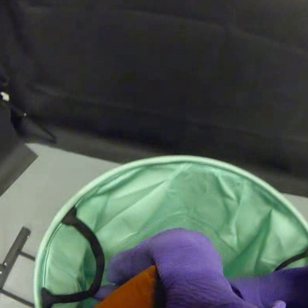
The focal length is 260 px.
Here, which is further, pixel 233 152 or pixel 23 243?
pixel 233 152

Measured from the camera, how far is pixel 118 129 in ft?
2.433

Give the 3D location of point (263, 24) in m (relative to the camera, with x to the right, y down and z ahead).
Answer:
(0.234, -0.328, 0.446)

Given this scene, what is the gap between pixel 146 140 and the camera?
76.6cm

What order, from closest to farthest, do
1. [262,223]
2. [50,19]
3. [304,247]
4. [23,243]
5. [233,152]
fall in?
[304,247] < [262,223] < [50,19] < [23,243] < [233,152]

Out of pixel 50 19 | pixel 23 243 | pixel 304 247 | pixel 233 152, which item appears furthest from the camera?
pixel 233 152

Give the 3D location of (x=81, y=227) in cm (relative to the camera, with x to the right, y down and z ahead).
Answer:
(-7.7, 8.6, 24.4)

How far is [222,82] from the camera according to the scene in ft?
1.923

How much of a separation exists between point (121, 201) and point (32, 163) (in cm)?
57.6

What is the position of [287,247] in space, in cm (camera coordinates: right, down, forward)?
(18.9, 15.2, 29.9)

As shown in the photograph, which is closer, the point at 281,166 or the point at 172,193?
the point at 172,193

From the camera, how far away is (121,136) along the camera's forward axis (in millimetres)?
763

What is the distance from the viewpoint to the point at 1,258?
0.510 metres

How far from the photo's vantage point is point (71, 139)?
79.7 cm

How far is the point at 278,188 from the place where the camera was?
852 millimetres

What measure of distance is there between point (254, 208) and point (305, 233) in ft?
0.299

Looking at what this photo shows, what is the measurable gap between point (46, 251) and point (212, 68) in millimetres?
543

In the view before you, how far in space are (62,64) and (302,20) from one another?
60.3 centimetres

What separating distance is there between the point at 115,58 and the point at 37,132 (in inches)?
16.05

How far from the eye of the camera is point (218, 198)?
36.7 centimetres

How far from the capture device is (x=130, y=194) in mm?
324

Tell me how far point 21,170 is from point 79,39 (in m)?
0.488

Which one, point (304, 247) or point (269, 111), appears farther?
point (269, 111)
